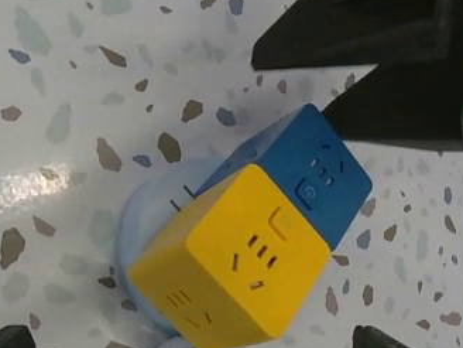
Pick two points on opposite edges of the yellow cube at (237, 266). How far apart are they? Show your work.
True span ≈ 7.9 cm
Endpoints: (176, 328), (296, 208)
Apparent span = √((296 - 176)² + (328 - 208)²) = 170 px
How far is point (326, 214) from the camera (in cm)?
27.0
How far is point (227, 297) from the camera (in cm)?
22.5
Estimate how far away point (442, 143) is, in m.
0.284
